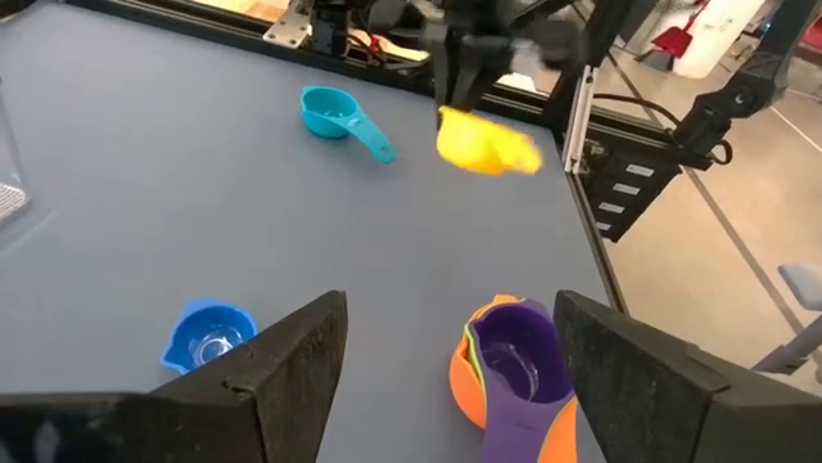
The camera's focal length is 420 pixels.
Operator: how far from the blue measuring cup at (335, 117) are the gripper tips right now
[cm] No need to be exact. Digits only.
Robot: 39
